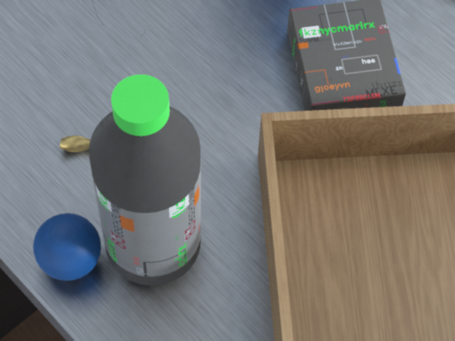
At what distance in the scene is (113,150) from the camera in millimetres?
632

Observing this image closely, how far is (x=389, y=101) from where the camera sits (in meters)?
0.797

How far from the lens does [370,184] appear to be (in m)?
0.787

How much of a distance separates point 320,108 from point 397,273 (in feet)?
0.404

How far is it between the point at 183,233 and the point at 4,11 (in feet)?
0.834

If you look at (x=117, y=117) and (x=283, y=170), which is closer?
(x=117, y=117)

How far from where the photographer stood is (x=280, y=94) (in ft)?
2.700

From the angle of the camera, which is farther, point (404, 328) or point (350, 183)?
point (350, 183)

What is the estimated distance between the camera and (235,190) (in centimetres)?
78.6

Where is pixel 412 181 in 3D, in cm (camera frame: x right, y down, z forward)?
(12.5, 0.7, 78.9)

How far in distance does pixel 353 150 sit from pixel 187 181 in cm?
17.7

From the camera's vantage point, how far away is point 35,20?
33.41 inches

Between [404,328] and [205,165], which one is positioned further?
[205,165]

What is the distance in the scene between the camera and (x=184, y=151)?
642 millimetres

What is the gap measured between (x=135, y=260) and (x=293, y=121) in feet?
0.442

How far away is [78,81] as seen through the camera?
0.825m

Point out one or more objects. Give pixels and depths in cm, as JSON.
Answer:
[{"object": "ball", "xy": [67, 246], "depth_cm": 72.0}, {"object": "box", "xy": [345, 56], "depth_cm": 80.4}]

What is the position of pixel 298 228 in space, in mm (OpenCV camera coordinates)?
(47, 38, 771)
